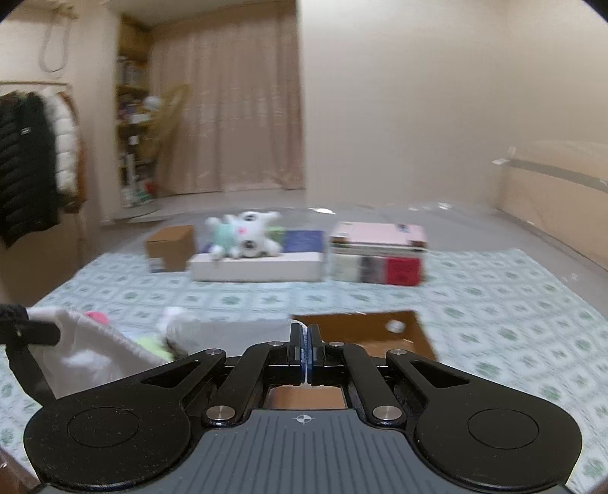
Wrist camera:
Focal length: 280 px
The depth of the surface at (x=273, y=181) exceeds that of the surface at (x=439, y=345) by six feet.
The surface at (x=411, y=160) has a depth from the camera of five feet.
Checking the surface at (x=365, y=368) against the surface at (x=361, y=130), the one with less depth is the surface at (x=365, y=368).
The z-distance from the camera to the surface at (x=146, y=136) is six feet.
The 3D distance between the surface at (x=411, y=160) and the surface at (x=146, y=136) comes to six feet.
